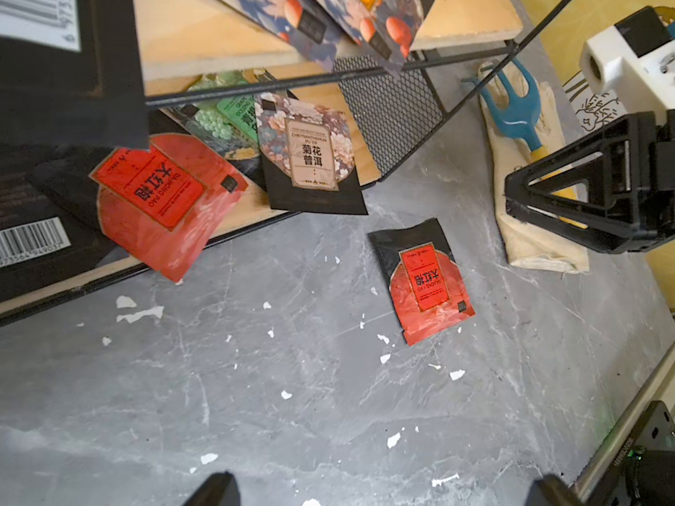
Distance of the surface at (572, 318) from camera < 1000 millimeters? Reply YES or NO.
YES
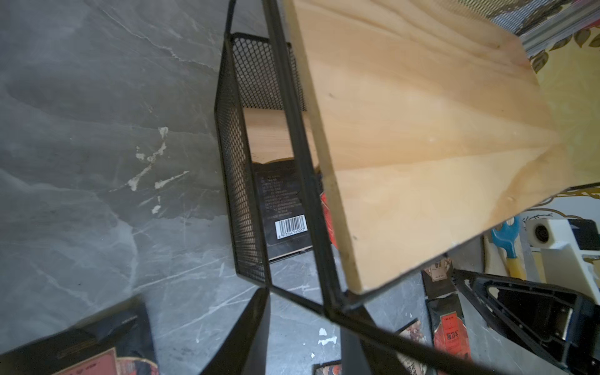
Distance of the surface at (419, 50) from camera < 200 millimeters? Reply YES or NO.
YES
